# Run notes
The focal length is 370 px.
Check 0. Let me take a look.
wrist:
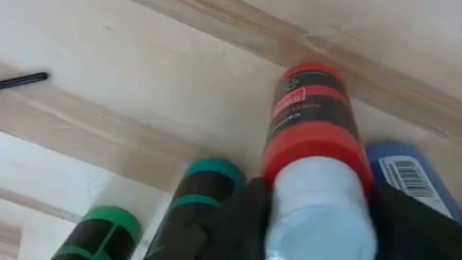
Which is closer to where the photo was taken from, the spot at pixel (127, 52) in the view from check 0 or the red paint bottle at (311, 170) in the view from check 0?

The red paint bottle at (311, 170) in the view from check 0

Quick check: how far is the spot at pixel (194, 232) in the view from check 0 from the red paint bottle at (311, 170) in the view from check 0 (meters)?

0.03 m

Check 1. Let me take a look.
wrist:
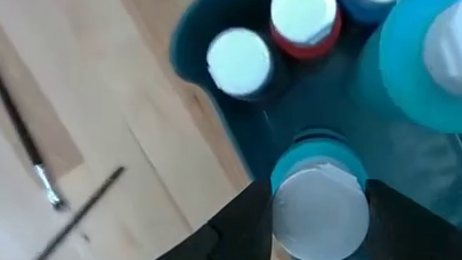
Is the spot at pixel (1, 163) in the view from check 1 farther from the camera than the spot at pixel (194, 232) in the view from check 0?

Yep

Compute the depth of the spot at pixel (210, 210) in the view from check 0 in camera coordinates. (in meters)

0.16 m

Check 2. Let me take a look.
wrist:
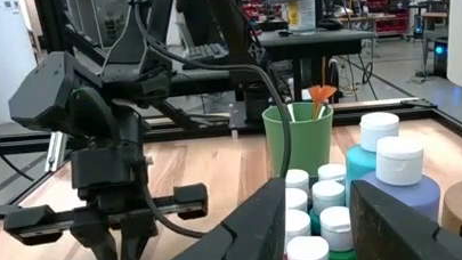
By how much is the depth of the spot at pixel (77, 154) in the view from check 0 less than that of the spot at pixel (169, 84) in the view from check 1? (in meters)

0.07 m

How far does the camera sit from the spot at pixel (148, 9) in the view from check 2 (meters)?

0.46 m

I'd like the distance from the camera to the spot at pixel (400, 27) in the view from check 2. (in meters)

4.90 m

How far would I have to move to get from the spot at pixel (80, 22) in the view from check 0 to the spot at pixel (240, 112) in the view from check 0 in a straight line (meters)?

0.08 m

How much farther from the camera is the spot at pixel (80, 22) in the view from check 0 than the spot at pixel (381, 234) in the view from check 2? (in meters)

0.10 m

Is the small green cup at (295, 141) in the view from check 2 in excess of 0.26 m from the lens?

Yep

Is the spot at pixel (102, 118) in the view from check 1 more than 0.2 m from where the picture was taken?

Yep

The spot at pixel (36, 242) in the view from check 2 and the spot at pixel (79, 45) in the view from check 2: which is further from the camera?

The spot at pixel (79, 45) in the view from check 2

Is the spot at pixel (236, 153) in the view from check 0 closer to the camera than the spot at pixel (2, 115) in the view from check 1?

Yep

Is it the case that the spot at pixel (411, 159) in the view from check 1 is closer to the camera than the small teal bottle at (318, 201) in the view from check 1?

Nope

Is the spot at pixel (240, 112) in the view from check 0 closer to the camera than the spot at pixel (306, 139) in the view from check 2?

Yep

